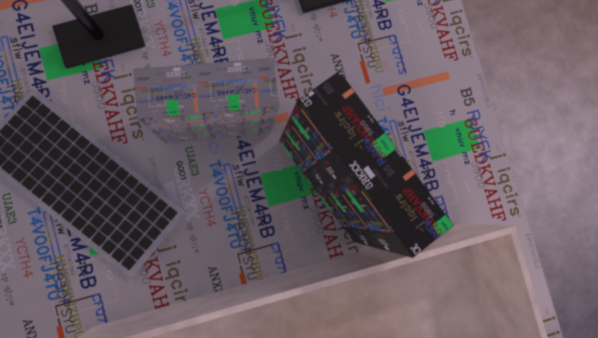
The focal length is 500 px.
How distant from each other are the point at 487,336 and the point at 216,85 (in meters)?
0.587

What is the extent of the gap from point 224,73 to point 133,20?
27.4cm

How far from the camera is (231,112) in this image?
0.610 m

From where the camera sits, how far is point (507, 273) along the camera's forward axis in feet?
2.290

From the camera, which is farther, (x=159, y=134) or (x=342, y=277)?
(x=159, y=134)

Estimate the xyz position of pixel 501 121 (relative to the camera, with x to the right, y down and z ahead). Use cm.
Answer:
(61.5, -14.6, 153.3)

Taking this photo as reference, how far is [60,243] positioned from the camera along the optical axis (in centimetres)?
76.3

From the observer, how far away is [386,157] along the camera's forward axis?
0.524m

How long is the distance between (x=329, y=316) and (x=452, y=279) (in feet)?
0.690

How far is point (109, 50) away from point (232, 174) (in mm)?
271

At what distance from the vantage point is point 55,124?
2.504ft

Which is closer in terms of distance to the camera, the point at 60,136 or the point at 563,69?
the point at 60,136

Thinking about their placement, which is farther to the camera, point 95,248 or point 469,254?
point 469,254

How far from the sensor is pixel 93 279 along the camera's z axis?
764mm

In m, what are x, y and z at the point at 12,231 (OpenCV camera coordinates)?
(-0.431, 0.095, 0.758)

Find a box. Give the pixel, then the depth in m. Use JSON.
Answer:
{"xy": [207, 100], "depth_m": 0.604}

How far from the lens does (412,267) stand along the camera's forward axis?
0.813 meters

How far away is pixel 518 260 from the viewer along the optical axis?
66.0 centimetres
